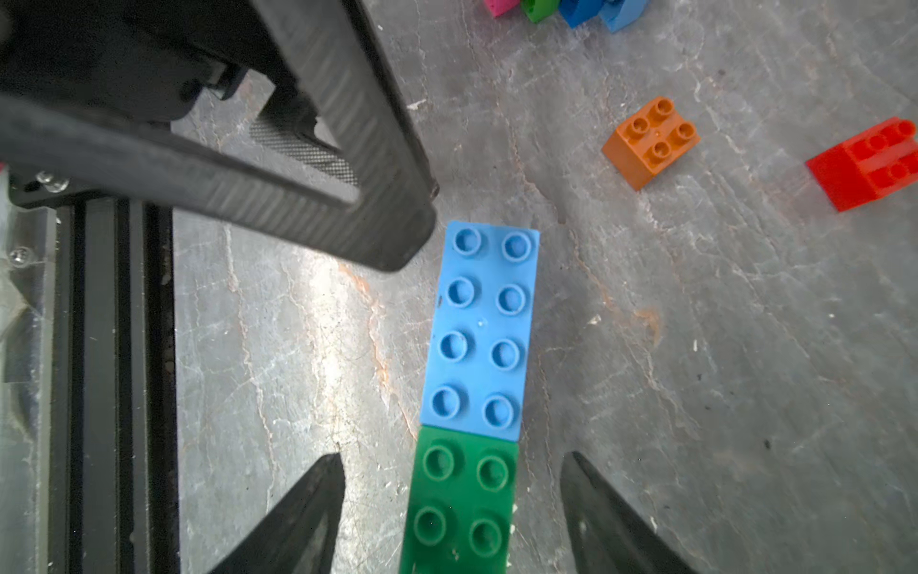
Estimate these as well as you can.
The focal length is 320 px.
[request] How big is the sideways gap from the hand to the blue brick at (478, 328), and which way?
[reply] Compared with the fingertips, the blue brick at (478, 328) sits off to the side by 0.8 cm to the right.
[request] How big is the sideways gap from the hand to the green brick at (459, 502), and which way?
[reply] Compared with the fingertips, the green brick at (459, 502) sits off to the side by 0.2 cm to the right.
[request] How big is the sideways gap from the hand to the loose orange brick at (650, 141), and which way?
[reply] Compared with the fingertips, the loose orange brick at (650, 141) sits off to the side by 10.5 cm to the right.
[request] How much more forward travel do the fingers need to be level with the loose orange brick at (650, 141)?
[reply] To be level with the loose orange brick at (650, 141), the gripper must still advance 12.4 cm.
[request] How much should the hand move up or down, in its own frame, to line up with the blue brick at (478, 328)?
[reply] The gripper's vertical error to the blue brick at (478, 328), expressed in its own frame, is 3.1 cm up.
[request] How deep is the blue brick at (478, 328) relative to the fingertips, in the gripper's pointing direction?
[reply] The along-axis distance from the fingertips to the blue brick at (478, 328) works out to 2.4 cm.
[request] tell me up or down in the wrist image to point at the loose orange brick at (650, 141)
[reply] In the gripper's camera frame, the direction toward the loose orange brick at (650, 141) is up.
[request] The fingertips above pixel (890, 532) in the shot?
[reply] Yes.
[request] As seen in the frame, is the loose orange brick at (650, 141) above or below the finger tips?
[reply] In the frame, the loose orange brick at (650, 141) is above the finger tips.
